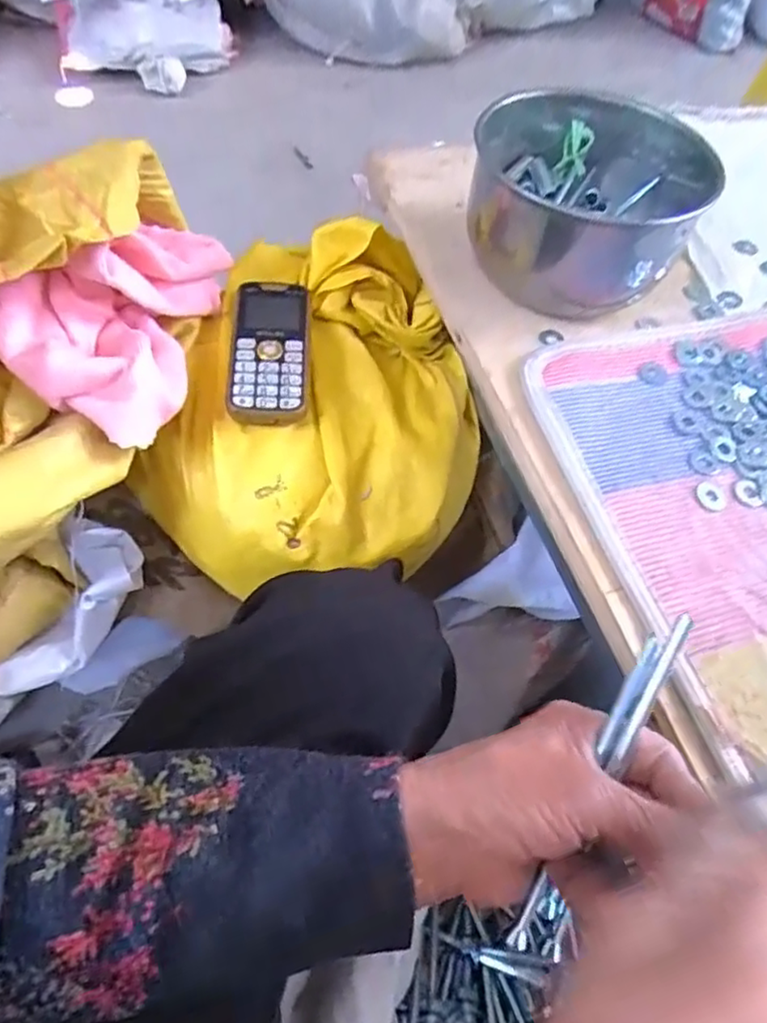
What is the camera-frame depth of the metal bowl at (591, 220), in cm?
48.0
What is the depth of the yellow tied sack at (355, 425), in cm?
51.6
